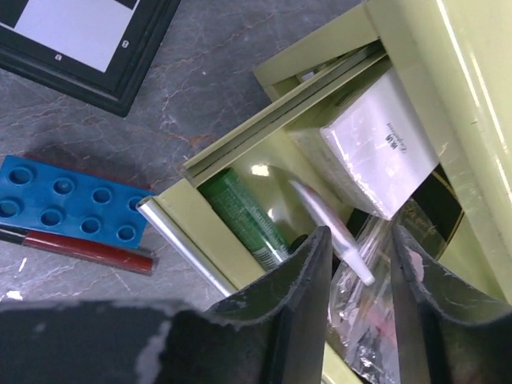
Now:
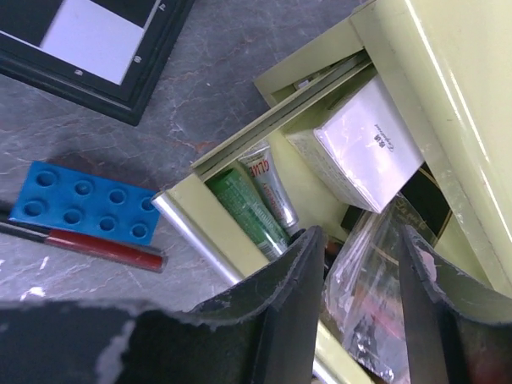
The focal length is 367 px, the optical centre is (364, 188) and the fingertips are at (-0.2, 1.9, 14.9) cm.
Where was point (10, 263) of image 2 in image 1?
out of view
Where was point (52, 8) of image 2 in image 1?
out of view
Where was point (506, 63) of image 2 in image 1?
out of view
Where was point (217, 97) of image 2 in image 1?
[213, 87]
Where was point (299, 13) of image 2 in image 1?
out of view
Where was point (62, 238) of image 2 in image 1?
[42, 240]
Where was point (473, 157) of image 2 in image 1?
[496, 164]
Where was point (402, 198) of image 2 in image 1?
[412, 202]
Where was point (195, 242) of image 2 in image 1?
[182, 251]
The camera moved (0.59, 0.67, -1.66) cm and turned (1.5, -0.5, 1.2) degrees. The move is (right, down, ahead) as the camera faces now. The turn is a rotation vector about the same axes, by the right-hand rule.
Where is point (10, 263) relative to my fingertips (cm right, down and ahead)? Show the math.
Same point in image 1: out of view, so can't triangulate
Depth ≈ 21.0 cm
Right of the camera ≈ -20.5 cm
Down from the camera ≈ 4.3 cm
From the fingertips = (right, down, depth) − fingertips = (-20.5, 4.3, 21.0) − (-0.2, 1.9, 14.9) = (-20.3, 2.4, 6.1) cm
Would the fingertips close on that exact spot? no
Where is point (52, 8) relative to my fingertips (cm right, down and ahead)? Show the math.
Same point in image 1: out of view, so can't triangulate
Depth ≈ 18.7 cm
Right of the camera ≈ -16.1 cm
Down from the camera ≈ -9.3 cm
From the fingertips = (right, down, depth) − fingertips = (-16.1, -9.3, 18.7) − (-0.2, 1.9, 14.9) = (-15.9, -11.2, 3.8) cm
Would the fingertips close on that exact spot? no
